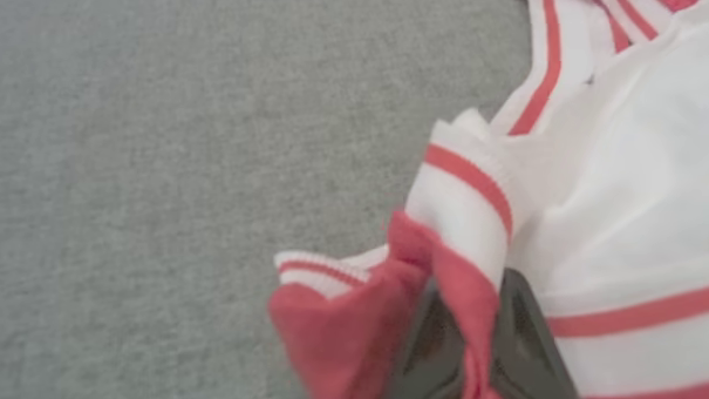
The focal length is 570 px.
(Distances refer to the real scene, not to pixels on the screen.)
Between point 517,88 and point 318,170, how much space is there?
5.4 cm

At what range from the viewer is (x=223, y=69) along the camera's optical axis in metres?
0.162

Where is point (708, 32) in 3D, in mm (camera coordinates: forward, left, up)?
(120, -80, 39)

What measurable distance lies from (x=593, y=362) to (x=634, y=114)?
5.6 centimetres

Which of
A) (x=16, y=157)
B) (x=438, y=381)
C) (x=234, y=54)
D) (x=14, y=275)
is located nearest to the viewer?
(x=438, y=381)

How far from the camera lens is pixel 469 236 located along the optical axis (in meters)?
0.092

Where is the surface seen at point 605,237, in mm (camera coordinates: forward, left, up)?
(96, -45, -7)

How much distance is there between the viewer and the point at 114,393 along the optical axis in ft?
0.327

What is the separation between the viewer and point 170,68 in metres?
0.166

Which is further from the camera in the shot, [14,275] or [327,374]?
[14,275]

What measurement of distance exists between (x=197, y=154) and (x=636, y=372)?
10.4 centimetres

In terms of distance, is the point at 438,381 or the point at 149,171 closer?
the point at 438,381

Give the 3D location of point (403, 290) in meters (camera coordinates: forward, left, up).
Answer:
(0.097, -0.008, -0.015)

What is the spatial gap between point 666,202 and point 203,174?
9.6 centimetres

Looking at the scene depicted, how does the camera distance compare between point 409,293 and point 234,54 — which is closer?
point 409,293

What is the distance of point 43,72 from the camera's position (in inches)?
6.76

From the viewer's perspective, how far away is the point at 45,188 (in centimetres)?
13.6

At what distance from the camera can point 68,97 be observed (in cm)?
16.1

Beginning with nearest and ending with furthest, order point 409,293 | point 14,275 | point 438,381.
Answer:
point 438,381 < point 409,293 < point 14,275

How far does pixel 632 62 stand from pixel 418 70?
5.4 centimetres

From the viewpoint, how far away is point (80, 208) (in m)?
0.130

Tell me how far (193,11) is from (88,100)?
0.159 ft

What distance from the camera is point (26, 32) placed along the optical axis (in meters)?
0.191
